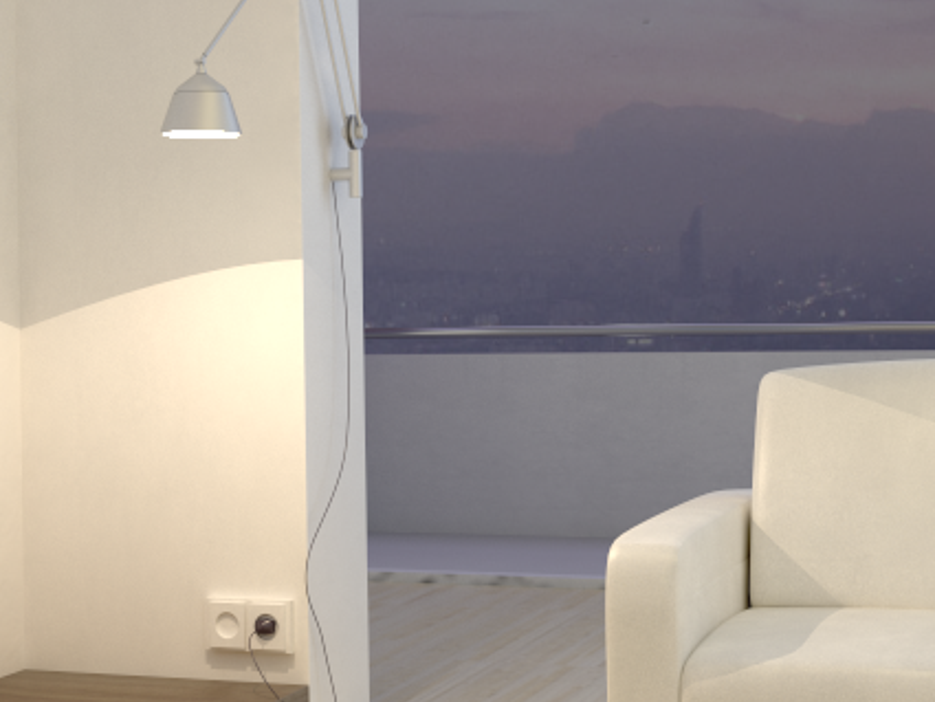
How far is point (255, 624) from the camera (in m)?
4.254
